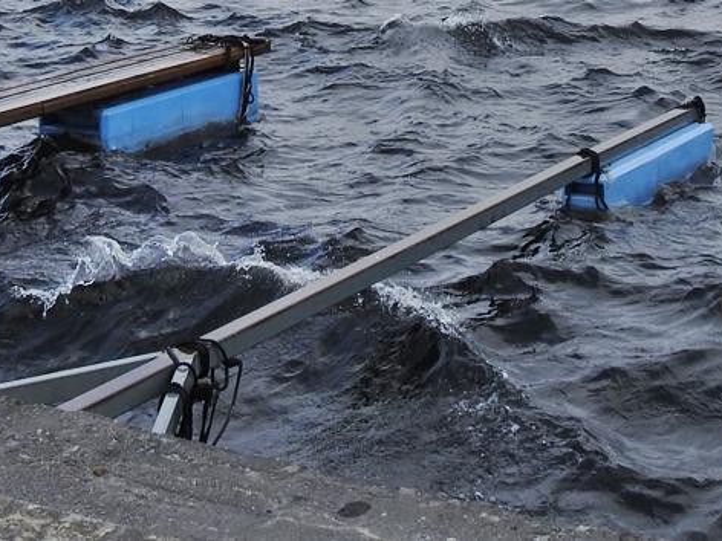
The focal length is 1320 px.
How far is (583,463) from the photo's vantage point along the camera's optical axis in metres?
4.92

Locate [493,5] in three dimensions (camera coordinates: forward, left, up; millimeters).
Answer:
(12780, -1285, 2578)

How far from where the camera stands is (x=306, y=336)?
607 cm

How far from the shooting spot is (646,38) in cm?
1149

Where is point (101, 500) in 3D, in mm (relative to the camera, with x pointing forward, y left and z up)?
(2895, 569, -506)

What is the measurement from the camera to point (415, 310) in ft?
20.3

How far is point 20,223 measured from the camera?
7.57 meters

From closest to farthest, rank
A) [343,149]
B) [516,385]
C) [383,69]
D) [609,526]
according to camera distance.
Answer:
[609,526] → [516,385] → [343,149] → [383,69]

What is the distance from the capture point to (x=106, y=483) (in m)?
2.97

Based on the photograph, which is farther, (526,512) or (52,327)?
(52,327)

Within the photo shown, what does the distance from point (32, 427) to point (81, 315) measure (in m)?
3.17

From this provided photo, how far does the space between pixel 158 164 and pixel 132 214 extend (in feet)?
3.27

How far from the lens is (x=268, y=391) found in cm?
561

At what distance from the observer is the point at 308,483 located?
3007 mm

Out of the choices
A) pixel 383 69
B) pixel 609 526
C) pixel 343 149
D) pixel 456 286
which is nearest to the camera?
pixel 609 526

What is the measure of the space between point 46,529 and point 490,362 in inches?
127

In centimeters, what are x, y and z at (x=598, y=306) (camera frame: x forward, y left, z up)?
(645, -117, -18)

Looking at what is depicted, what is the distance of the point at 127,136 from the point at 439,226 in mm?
3392

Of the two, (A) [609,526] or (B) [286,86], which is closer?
(A) [609,526]

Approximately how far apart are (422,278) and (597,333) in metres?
1.04

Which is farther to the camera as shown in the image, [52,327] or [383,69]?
[383,69]

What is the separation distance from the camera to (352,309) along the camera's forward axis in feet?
20.4

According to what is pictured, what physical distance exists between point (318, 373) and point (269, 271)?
104 cm
